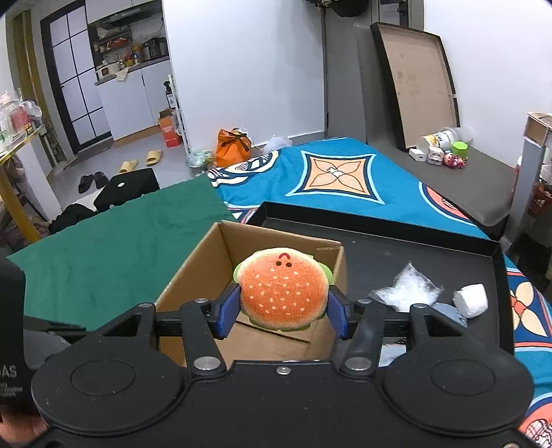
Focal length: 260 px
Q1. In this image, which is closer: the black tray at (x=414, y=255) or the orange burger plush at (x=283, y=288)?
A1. the orange burger plush

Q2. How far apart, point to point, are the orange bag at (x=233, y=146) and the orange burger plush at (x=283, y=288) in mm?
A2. Looks like 1264 millimeters.

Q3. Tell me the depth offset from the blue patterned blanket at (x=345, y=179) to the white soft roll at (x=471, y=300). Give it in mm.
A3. Looks like -263 millimeters.

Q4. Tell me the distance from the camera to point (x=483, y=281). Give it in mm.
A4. About 282 millimeters.

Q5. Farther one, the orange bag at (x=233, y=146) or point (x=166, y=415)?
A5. Probably the orange bag at (x=233, y=146).

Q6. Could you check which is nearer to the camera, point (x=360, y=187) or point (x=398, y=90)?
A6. Looks like point (x=360, y=187).

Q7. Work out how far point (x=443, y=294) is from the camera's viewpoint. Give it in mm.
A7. Approximately 283 millimeters.

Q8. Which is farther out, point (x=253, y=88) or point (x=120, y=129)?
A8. Point (x=120, y=129).

